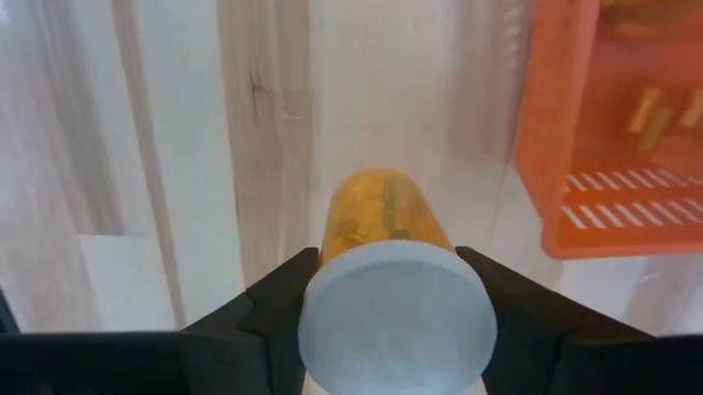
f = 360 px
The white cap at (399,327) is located 0.038 m from the end effector's fingertips.
